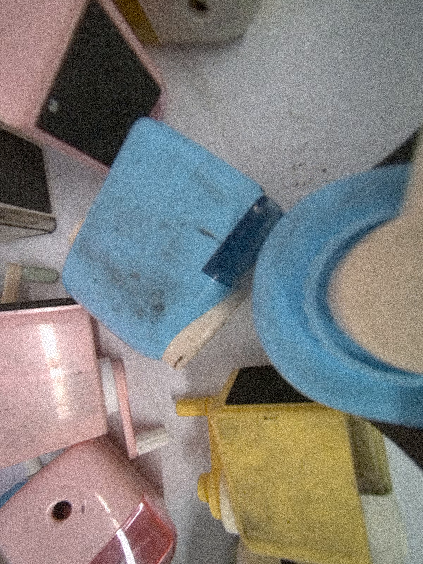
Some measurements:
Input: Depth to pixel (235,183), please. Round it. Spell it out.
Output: three inches
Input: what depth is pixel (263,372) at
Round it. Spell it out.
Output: five inches
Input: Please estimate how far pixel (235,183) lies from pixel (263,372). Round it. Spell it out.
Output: four inches
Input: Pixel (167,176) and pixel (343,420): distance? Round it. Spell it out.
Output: four inches
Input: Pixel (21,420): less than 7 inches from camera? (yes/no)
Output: yes
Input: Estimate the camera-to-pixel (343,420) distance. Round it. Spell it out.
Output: three inches
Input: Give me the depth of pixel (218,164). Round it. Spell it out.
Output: three inches
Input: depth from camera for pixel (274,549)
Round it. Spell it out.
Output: four inches
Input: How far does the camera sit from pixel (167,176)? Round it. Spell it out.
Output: three inches
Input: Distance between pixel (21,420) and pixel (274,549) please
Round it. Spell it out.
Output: five inches
